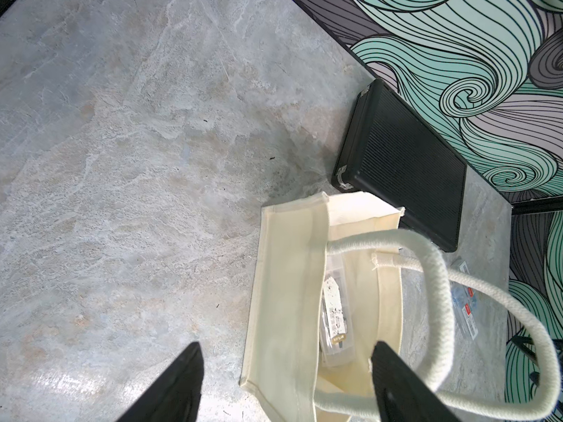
Pixel (452, 180): less than 20 centimeters from camera?
(A) Yes
(B) No
(B) No
Distance of pixel (266, 353) from the lens?
(A) 28.0 centimeters
(B) 40.0 centimeters
(C) 57.1 centimeters
(A) 28.0 centimeters
Is it the case that pixel (7, 273) is closer to the camera than pixel (216, 408)?
(A) No
(B) Yes
(B) Yes
the camera and pixel (60, 352) less than 11 centimeters apart?
(A) Yes
(B) No
(B) No
Which is closer to the camera if you compare pixel (213, 352) and pixel (551, 319)?
(A) pixel (213, 352)
(B) pixel (551, 319)
(A) pixel (213, 352)
What is the distance between pixel (216, 408) and pixel (213, 352), measured point to point?
(A) 2.5 centimeters
(B) 4.1 centimeters
(C) 6.5 centimeters
(C) 6.5 centimeters
what is distance between pixel (7, 273) and pixel (60, 352)
(A) 13.4 centimeters
(B) 6.4 centimeters
(C) 9.3 centimeters
(D) 4.4 centimeters
(C) 9.3 centimeters
